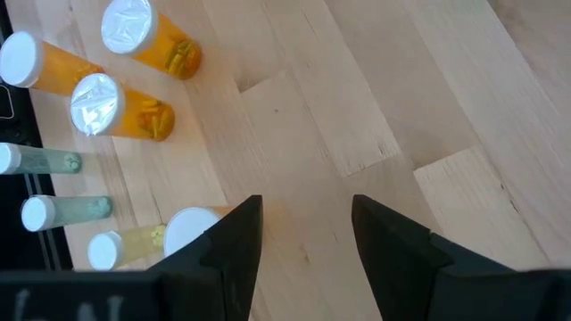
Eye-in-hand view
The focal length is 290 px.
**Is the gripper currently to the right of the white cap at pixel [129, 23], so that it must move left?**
yes

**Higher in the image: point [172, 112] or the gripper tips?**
point [172, 112]

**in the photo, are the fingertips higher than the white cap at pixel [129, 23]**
no

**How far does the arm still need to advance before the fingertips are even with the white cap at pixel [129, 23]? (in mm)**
around 121 mm

